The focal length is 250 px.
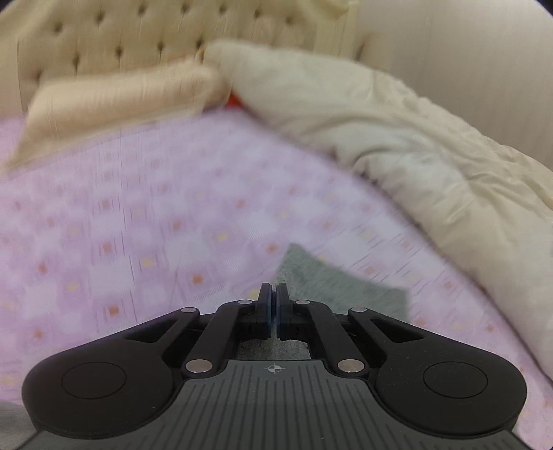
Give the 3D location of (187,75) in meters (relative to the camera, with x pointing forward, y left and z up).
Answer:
(0.566, 0.231, 0.414)

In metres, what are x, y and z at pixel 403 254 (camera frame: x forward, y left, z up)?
(0.285, -0.155, -0.026)

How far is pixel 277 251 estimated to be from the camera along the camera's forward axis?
0.26 metres

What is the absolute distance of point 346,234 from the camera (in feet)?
0.98

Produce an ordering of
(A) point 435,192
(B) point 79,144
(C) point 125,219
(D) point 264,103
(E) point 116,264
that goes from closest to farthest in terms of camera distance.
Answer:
(E) point 116,264 → (C) point 125,219 → (A) point 435,192 → (B) point 79,144 → (D) point 264,103

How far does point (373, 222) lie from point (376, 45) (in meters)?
1.44

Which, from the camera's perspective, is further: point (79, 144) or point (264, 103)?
point (264, 103)

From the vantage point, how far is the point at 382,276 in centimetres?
25.4

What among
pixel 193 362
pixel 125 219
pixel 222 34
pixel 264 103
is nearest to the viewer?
pixel 193 362

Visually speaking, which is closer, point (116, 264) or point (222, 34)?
point (116, 264)

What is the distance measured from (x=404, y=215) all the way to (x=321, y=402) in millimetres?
364

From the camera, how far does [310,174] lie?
40.2cm

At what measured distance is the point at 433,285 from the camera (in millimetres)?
250

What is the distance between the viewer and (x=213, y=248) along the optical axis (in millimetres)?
249

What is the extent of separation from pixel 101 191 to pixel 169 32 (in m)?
0.79

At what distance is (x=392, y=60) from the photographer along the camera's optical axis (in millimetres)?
1200

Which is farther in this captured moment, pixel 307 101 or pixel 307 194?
pixel 307 101

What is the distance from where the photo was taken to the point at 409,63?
48.11 inches

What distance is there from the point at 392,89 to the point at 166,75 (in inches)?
28.88

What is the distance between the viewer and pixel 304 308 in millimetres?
95

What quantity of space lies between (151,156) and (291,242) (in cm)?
27.8

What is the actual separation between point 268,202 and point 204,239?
0.330ft

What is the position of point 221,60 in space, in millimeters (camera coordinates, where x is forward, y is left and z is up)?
(591, 149, 476)
